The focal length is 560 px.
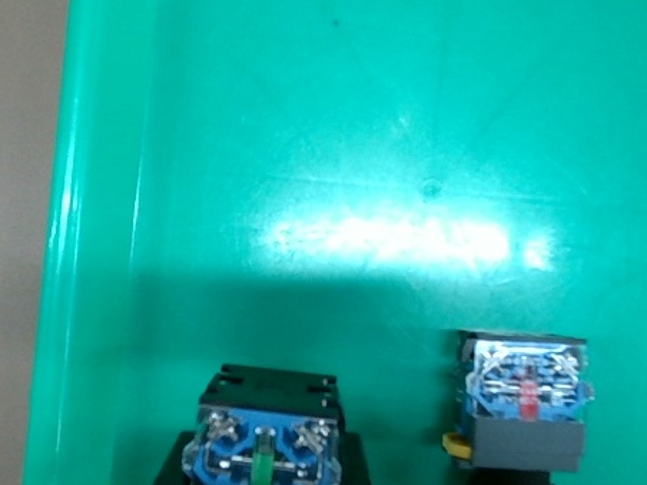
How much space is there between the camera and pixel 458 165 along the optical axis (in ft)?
0.641

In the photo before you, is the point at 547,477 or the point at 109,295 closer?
the point at 547,477

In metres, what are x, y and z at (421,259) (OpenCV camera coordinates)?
(0.034, 0.006, 0.195)

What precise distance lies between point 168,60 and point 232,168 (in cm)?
4.6

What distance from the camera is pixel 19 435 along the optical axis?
0.201 meters

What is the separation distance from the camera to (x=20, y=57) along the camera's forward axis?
20.8cm

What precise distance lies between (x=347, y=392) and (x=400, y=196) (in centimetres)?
7.1

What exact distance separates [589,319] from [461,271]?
46mm

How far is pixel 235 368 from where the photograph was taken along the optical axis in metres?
0.151

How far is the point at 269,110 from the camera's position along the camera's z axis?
0.657 feet

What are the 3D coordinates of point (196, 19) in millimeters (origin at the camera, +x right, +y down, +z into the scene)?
(-46, -81, 203)

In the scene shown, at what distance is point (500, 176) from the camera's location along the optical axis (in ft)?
0.638

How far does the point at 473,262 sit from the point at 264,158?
8.2 cm

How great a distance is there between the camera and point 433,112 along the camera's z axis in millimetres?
197

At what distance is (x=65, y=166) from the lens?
177 millimetres

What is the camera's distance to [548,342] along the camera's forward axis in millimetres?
165

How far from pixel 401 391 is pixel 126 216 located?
116 millimetres

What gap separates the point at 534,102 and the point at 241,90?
10.3 centimetres

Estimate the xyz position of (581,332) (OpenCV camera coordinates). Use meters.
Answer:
(0.089, 0.031, 0.190)

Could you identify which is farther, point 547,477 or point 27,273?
point 27,273
